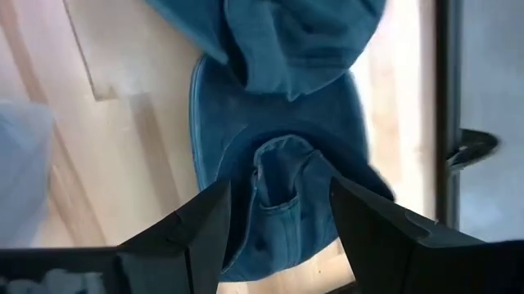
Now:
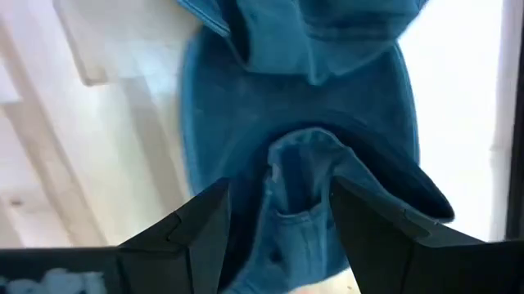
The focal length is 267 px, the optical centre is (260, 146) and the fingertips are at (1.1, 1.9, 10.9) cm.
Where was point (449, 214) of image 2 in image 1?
[392, 198]
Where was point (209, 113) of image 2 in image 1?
[209, 123]
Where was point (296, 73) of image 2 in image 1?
[279, 92]
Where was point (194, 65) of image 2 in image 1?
[199, 86]
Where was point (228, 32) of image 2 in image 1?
[228, 61]
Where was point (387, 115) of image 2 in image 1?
[343, 124]
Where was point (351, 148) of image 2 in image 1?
[320, 150]
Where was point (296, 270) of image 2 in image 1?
[278, 256]
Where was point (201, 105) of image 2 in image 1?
[202, 118]
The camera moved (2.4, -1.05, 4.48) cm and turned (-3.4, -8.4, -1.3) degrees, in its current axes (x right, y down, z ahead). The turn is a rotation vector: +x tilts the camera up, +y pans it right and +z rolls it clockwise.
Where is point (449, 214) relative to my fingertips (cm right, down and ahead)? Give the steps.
Same point in image 1: (392, 198)
Lens distortion: small
Corrected for the turn = (392, 198) rotated by (3.4, 8.4, 1.3) degrees = (442, 189)
Disparity in y = 189 - 214 = -25 px
Pixels from centre = 189 - 146 = 43 px
Depth = (focal length * move down - pixels from centre * move ahead) / disparity = (267 * (-1.05) - 43 * 4.48) / (-25) = (-280.35 - 192.64) / (-25) = -472.99 / (-25) = 18.9 cm
Right of the camera ≈ 13.6 cm
Down from the camera ≈ 4.9 cm
Offset = (right, down, depth) - fingertips = (13.6, 4.9, 18.9) - (1.1, 1.9, 10.9) = (12.5, 3.0, 8.0) cm
If I closed now, would that point be between the fingertips? no
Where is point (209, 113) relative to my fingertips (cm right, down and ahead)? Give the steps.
Same point in image 1: (209, 123)
Lens distortion: small
Corrected for the turn = (209, 123) rotated by (3.4, 8.4, 1.3) degrees = (249, 107)
Disparity in x = 249 - 209 = 40 px
Pixels from centre = 249 - 260 = -11 px
Depth = (focal length * move right - pixels from centre * move ahead) / disparity = (267 * 2.4 - (-11) * 4.48) / 40 = (640.8 - (-49.28)) / 40 = 690.08 / 40 = 17.3 cm
Right of the camera = (x - centre x) * depth / focal length = (209 - 260) * 17.3 / 267 = -3.3 cm
Down from the camera = (y - centre y) * depth / focal length = (113 - 146) * 17.3 / 267 = -2.1 cm
Offset = (right, down, depth) - fingertips = (-3.3, -2.1, 17.3) - (1.1, 1.9, 10.9) = (-4.4, -4.0, 6.4) cm
If I closed now, would that point be between the fingertips? no
